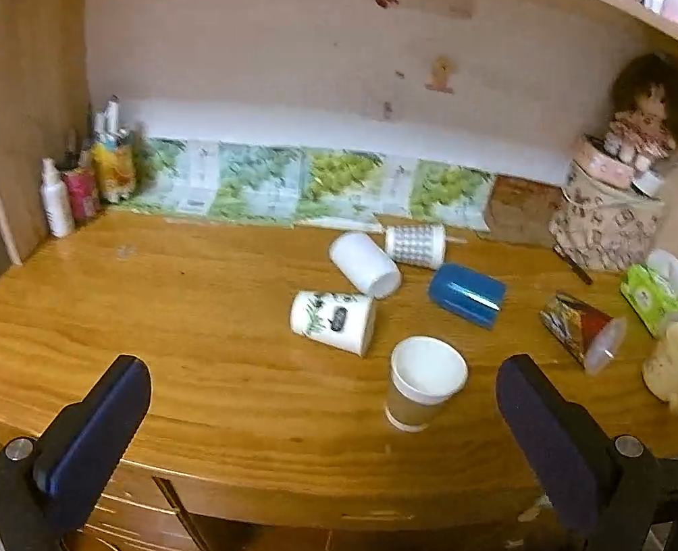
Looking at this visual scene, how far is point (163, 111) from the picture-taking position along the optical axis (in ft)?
2.154

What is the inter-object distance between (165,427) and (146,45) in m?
0.608

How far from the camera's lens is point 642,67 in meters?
0.551

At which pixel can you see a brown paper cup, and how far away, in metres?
(423, 389), 0.372 metres

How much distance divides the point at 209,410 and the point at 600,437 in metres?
0.388

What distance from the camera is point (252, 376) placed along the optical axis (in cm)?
43.9

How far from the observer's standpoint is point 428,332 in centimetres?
52.9

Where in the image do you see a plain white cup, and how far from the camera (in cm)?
[363, 263], 54.9 cm

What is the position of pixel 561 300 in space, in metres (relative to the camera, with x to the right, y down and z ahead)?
(0.311, 0.041, 0.522)

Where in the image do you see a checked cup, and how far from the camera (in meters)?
[414,245], 0.599 meters

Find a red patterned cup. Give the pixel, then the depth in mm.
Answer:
(581, 327), 479 mm

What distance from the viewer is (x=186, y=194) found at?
2.388 feet

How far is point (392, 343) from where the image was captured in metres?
0.507

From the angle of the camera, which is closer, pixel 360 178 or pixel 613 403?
pixel 613 403

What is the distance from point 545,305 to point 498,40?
0.443 m

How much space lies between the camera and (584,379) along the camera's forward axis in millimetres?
482

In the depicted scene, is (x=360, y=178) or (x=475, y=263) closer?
(x=475, y=263)

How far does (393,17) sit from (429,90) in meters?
0.140

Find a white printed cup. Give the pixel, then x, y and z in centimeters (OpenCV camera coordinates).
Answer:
[332,321], at (-0.7, 5.0, 45.2)

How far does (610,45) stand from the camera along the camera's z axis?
560 millimetres

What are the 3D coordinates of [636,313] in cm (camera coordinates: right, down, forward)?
(53.2, 8.0, 60.3)

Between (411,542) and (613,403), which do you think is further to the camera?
(411,542)

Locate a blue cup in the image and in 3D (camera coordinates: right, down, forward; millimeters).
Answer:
(466, 294), at (167, 27, 528)
